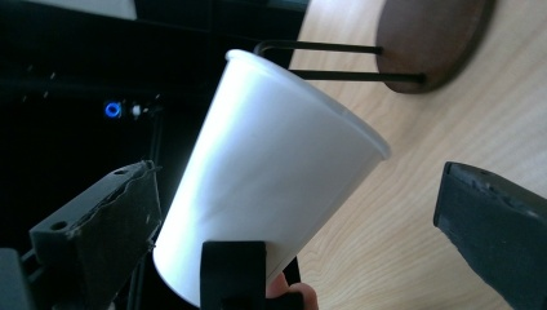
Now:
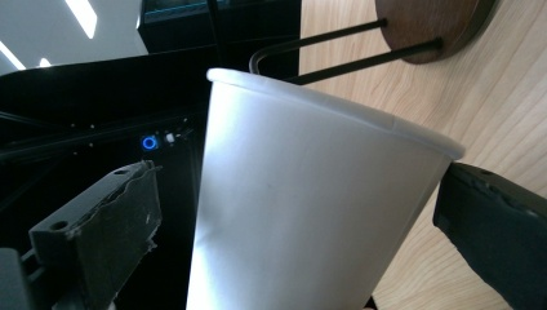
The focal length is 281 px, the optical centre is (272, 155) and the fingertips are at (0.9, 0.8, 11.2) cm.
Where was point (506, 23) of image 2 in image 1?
[476, 75]
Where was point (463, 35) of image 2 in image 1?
[443, 76]
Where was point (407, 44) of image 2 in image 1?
[394, 72]
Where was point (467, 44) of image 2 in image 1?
[444, 85]
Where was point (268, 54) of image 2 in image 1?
[276, 45]
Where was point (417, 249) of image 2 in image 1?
[358, 259]
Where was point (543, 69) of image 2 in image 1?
[495, 117]
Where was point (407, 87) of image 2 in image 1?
[384, 111]
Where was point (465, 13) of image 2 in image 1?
[448, 59]
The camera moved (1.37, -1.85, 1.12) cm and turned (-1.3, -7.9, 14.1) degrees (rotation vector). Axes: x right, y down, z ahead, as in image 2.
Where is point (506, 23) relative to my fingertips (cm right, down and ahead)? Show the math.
In image 1: (476, 75)
Lens distortion: small
Corrected for the turn = (476, 75) rotated by (1.3, 7.9, -14.1) degrees = (513, 0)
Shift in y = 0 - 23 = -23 px
Pixels from centre = 0 - 155 = -155 px
Depth = (focal length · move down - pixels from centre · move ahead) / shift = (281 · (-1.85) - (-155) · 1.12) / (-23) = (-519.85 - (-173.6)) / (-23) = -346.25 / (-23) = 15.1 cm
Right of the camera = (x - centre x) · depth / focal length = (506 - 272) · 15.1 / 281 = 12.6 cm
Down from the camera = (y - centre y) · depth / focal length = (23 - 155) · 15.1 / 281 = -7.1 cm
From the fingertips = (right, down, depth) - fingertips = (12.6, -7.1, 15.1) - (0.9, 0.8, 11.2) = (11.7, -7.9, 3.9) cm
Between the fingers? no
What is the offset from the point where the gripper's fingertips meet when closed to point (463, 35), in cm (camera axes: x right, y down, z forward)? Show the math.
In image 1: (443, 76)
Lens distortion: small
Corrected for the turn = (443, 76) rotated by (1.3, 7.9, -14.1) degrees = (474, 12)
Shift in y = 12 - 35 = -23 px
Pixels from centre = 12 - 155 = -143 px
Depth = (focal length · move down - pixels from centre · move ahead) / shift = (281 · (-1.85) - (-143) · 1.12) / (-23) = (-519.85 - (-160.16)) / (-23) = -359.69 / (-23) = 15.6 cm
Right of the camera ≈ 10.7 cm
Down from the camera ≈ -6.8 cm
From the fingertips = (right, down, depth) - fingertips = (10.7, -6.8, 15.6) - (0.9, 0.8, 11.2) = (9.8, -7.6, 4.4) cm
Between the fingers? no
